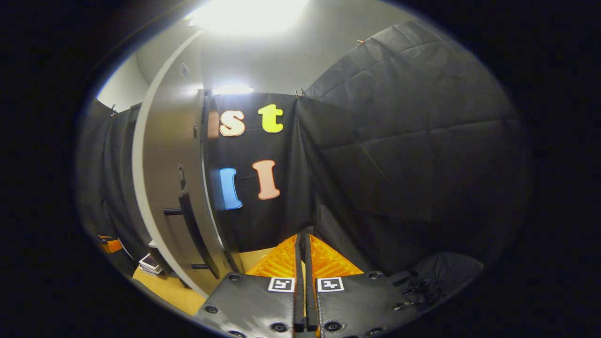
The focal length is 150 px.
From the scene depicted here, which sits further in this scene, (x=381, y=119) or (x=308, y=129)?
(x=308, y=129)

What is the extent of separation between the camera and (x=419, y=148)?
1.294 ft

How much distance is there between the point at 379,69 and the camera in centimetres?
44.2

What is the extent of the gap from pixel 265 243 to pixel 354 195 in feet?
2.60

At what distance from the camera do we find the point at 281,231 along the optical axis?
1.10 m

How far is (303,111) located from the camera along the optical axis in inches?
44.54

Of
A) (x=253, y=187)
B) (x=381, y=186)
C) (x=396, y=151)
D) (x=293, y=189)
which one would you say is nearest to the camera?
(x=396, y=151)

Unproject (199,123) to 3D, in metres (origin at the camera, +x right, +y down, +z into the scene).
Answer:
(-0.304, -0.166, 0.350)

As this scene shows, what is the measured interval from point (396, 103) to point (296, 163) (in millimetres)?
866

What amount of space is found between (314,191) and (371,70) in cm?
98.5

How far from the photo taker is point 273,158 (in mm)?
1105

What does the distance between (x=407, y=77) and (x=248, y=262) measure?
4.162ft

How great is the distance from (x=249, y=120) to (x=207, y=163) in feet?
2.50

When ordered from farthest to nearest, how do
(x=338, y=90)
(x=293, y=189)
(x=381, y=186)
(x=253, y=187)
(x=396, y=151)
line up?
1. (x=293, y=189)
2. (x=253, y=187)
3. (x=338, y=90)
4. (x=381, y=186)
5. (x=396, y=151)

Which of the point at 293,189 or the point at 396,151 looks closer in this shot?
the point at 396,151

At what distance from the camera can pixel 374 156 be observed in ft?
1.92

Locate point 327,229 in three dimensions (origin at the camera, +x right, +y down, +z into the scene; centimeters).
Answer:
(19.0, 47.4, 101.0)

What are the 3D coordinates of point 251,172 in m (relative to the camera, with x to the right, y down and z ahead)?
(-0.351, -0.005, 1.006)

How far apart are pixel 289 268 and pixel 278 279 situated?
0.060 ft

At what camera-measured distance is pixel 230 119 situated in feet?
3.07

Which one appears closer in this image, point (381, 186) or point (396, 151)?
point (396, 151)

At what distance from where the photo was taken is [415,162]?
418mm

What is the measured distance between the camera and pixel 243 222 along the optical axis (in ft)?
3.08
